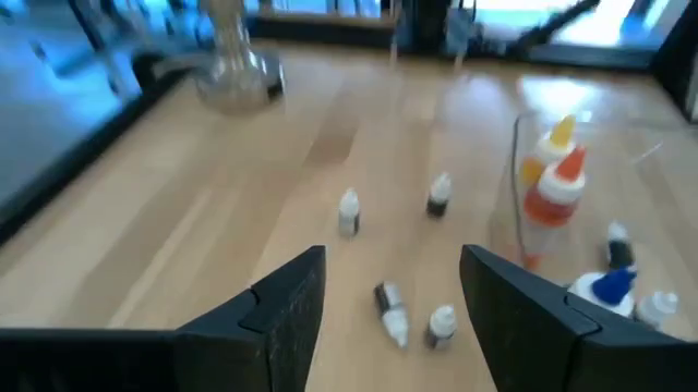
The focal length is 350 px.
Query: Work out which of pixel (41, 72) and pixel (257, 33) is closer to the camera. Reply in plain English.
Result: Checking pixel (41, 72) against pixel (257, 33), the one with less depth is pixel (257, 33).
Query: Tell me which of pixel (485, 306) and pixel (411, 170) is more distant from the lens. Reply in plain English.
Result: When pixel (485, 306) and pixel (411, 170) are compared by camera distance, the farther is pixel (411, 170).
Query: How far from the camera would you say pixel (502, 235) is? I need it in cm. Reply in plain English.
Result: In this image, the depth of pixel (502, 235) is roughly 34.0 centimetres.
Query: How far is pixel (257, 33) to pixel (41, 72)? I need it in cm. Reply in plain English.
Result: Straight-line distance, pixel (257, 33) to pixel (41, 72): 279.7 centimetres.
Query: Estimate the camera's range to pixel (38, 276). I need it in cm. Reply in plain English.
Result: In camera coordinates, pixel (38, 276) has a depth of 30.8 centimetres.
